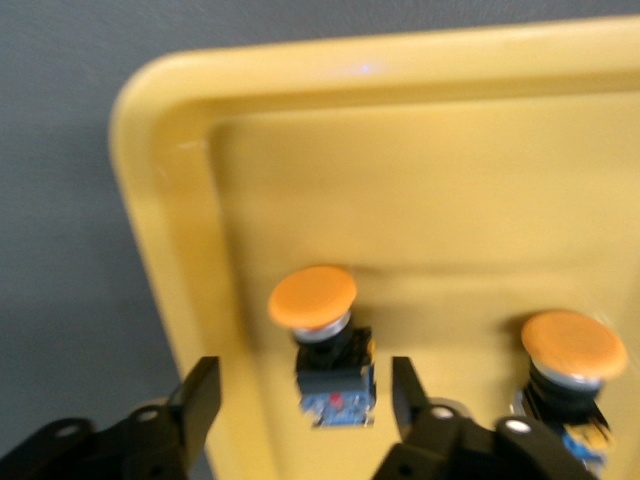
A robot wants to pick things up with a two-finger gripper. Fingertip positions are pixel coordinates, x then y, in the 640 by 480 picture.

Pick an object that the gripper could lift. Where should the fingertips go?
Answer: [[283, 342], [392, 327]]

